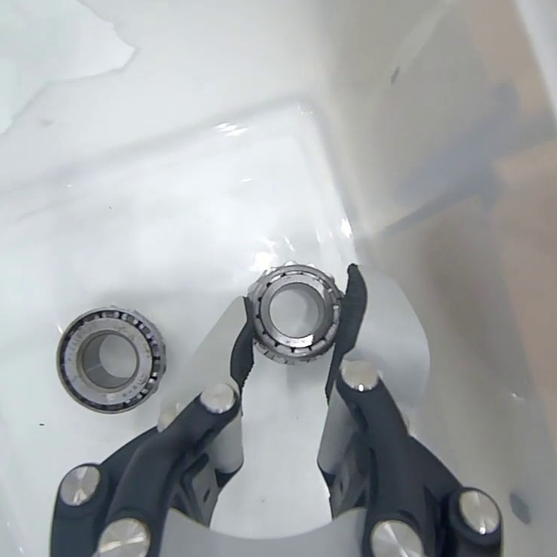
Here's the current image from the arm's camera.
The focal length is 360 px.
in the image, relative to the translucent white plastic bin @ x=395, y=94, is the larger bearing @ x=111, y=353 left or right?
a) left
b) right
a
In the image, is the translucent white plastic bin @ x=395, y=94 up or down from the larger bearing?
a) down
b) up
b
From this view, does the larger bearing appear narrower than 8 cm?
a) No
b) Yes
b
